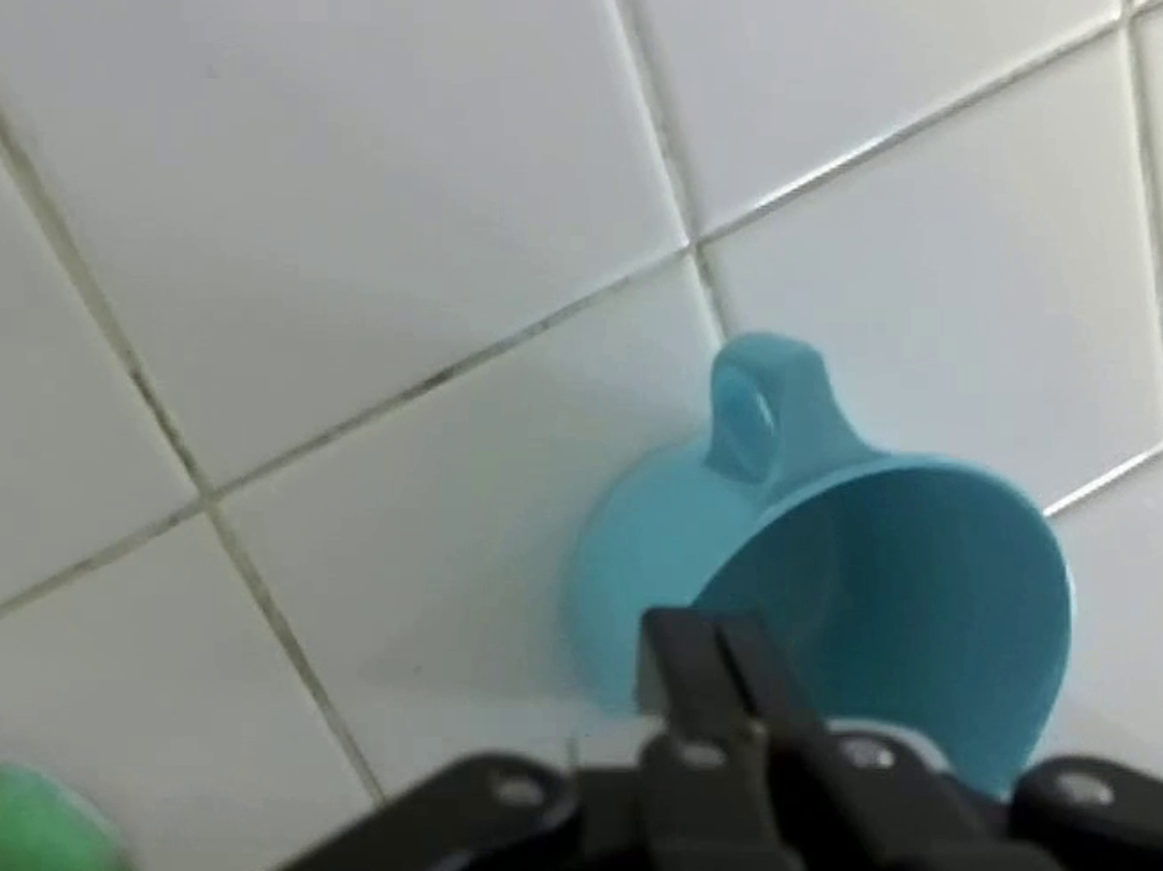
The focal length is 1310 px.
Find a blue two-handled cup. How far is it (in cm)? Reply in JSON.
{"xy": [879, 548], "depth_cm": 28.8}
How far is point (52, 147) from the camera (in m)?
0.22
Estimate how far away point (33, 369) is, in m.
0.23
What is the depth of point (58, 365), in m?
0.23
